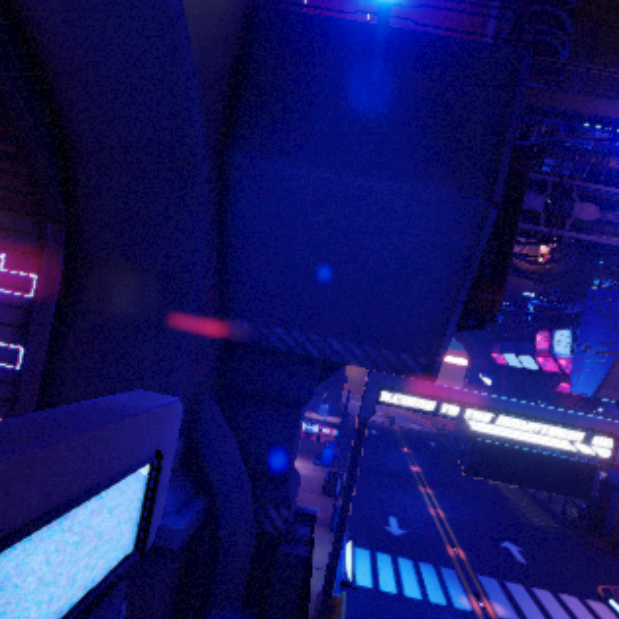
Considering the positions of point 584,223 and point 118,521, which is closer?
point 118,521

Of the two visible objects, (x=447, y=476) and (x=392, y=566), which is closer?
(x=392, y=566)

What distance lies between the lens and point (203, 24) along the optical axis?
30.6 ft

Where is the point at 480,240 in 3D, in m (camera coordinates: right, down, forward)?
(3.15, -1.22, 11.73)

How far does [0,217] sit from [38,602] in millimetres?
11255

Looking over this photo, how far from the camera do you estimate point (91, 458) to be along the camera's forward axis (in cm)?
238

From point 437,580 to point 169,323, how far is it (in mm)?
16043

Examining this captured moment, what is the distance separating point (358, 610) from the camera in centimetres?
1848

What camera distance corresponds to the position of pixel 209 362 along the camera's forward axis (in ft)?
45.2

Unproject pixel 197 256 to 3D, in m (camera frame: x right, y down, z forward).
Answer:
(-2.07, -0.94, 11.68)

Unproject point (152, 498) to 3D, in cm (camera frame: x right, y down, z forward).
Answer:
(-87, 105, 340)

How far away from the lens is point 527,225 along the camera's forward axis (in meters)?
27.5

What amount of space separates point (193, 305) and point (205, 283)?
56 centimetres

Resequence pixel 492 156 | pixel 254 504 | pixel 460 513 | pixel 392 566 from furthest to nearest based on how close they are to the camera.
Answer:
pixel 460 513 → pixel 392 566 → pixel 254 504 → pixel 492 156

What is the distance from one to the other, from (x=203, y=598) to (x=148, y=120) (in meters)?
9.72

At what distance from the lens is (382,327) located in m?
13.7

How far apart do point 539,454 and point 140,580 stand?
8.06m

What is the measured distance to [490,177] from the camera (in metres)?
11.3

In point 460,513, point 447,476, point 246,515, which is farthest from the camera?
point 447,476

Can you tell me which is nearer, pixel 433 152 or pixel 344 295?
pixel 433 152

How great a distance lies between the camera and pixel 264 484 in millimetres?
15090

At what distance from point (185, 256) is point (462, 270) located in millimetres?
5305

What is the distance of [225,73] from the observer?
10877mm
